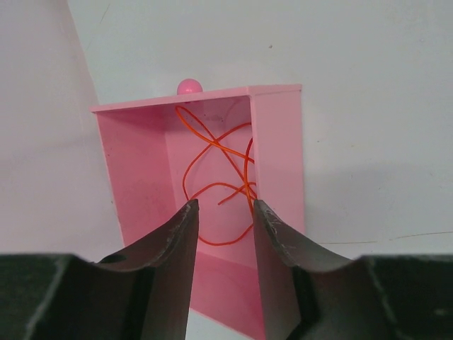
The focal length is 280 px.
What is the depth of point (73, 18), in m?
0.318
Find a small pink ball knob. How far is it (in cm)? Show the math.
Position in the image: (189, 85)
Opposite edges: (177, 87), (200, 84)
Span in the image = sqrt((200 - 177)^2 + (87 - 84)^2) = 23 px
Real span ≈ 1.7 cm
Distance from the camera = focal length * real span / span in the image = 280 * 1.7 / 23 = 20.7 cm
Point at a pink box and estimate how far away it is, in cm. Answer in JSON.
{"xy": [150, 148], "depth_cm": 26.9}
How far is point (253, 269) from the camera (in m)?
0.259
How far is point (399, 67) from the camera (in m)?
0.159
